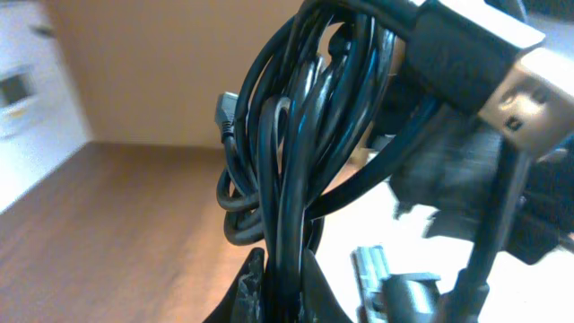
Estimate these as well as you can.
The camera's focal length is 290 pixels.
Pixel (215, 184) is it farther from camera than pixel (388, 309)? yep
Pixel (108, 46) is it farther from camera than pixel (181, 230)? yep
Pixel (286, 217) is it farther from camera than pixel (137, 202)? nope
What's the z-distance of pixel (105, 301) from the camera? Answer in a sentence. The camera sees pixel (105, 301) at a depth of 46.7 centimetres.
